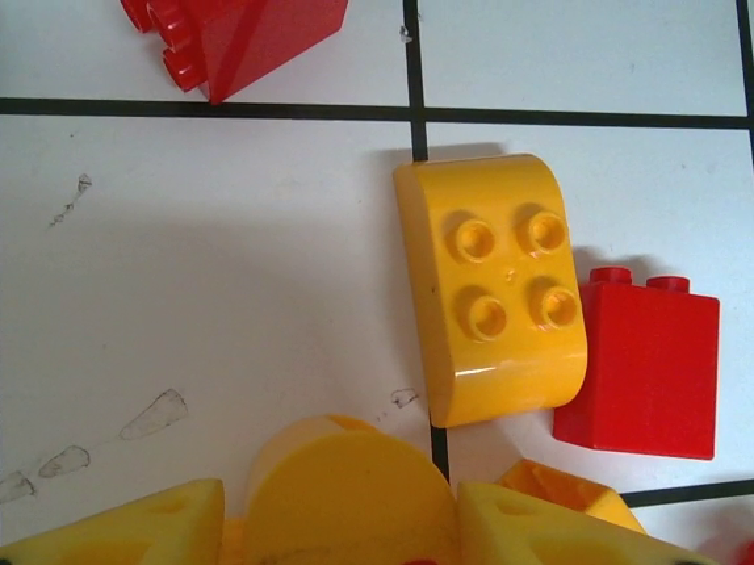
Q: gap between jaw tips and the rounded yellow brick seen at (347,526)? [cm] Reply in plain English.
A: Distance is 0.5 cm.
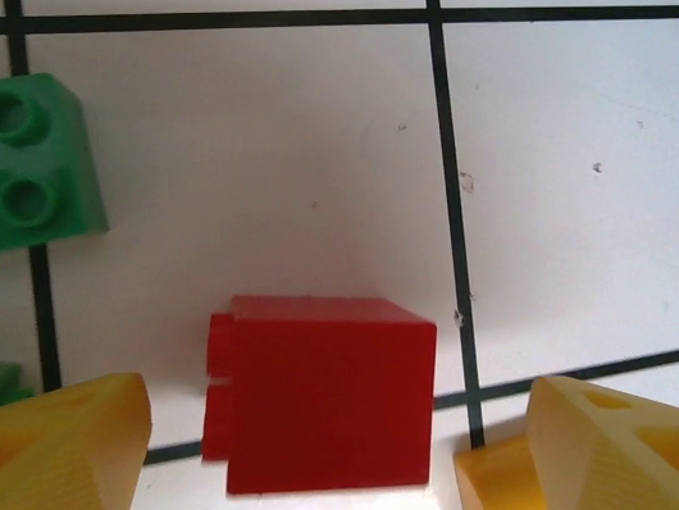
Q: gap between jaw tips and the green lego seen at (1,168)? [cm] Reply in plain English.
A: Distance is 7.5 cm.
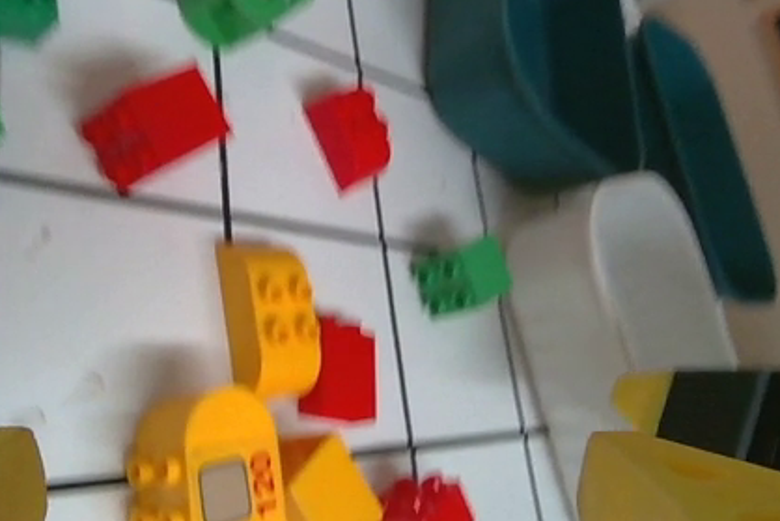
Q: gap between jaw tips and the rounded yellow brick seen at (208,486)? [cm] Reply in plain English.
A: Distance is 15.0 cm.
